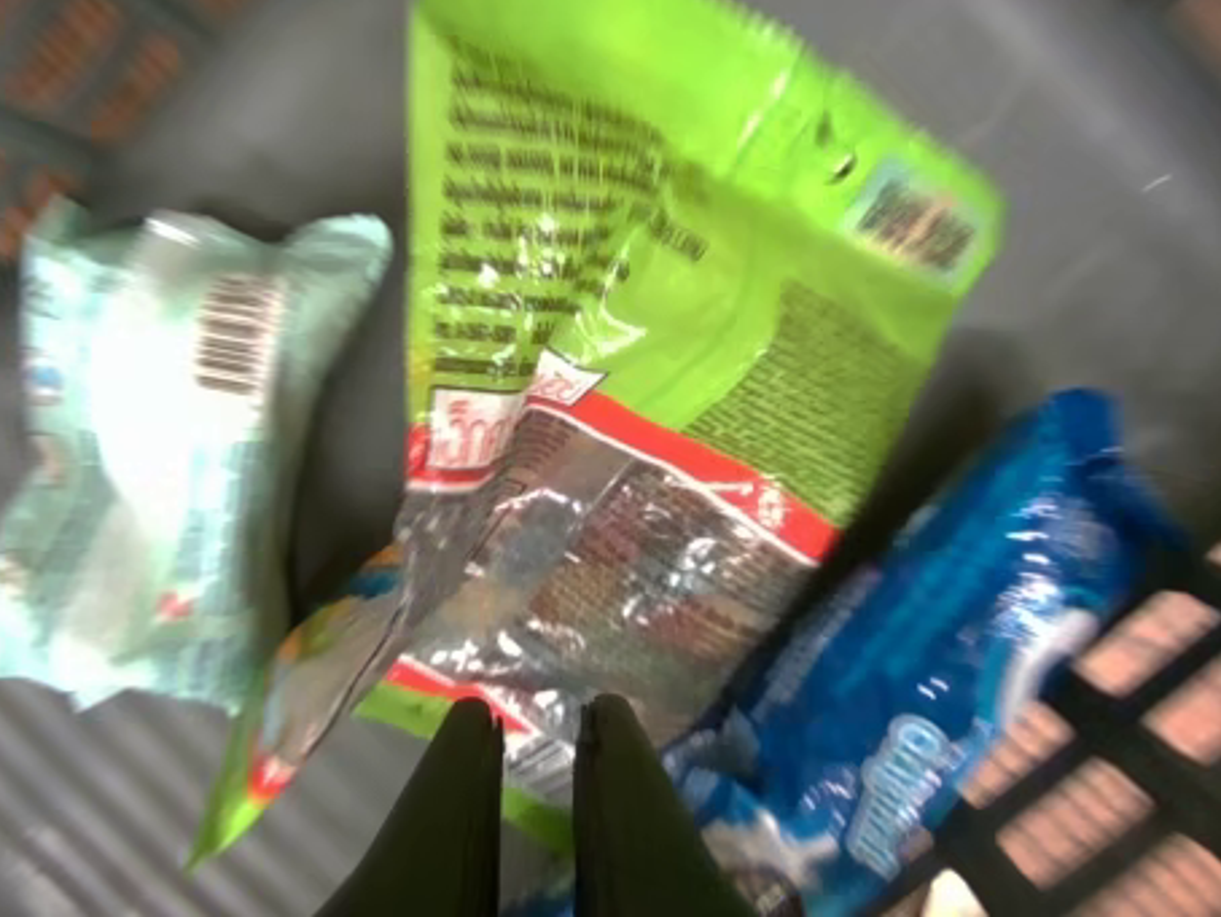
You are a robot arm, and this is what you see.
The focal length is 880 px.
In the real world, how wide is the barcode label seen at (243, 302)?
0.6 inches
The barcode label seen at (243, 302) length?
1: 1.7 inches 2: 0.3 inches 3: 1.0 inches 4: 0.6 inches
3
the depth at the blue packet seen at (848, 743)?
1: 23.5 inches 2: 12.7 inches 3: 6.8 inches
3
